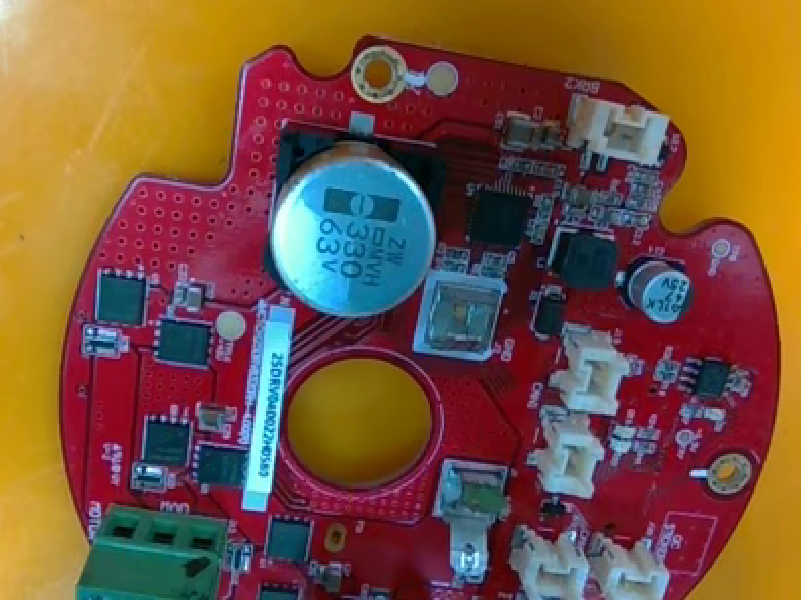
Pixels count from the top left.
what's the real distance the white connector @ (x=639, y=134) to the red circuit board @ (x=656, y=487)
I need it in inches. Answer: ~1.9 in
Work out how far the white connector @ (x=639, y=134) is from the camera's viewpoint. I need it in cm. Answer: ~8.6 cm
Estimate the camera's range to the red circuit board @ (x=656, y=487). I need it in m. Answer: ~0.106 m
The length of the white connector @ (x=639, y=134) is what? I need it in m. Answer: ~0.010 m
